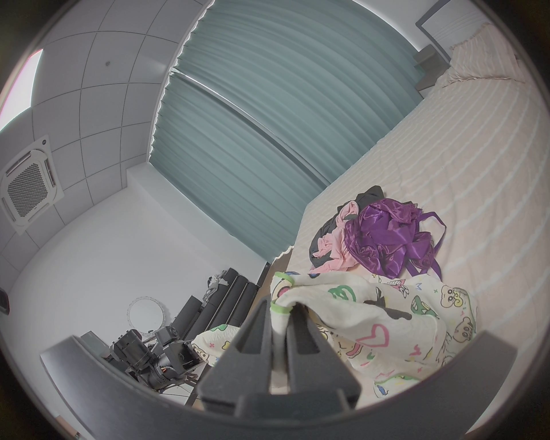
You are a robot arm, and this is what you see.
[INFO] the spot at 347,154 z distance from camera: 1.26m
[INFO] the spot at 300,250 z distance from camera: 0.87m
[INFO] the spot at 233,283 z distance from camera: 1.91m
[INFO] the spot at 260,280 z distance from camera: 2.17m
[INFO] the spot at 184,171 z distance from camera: 1.94m
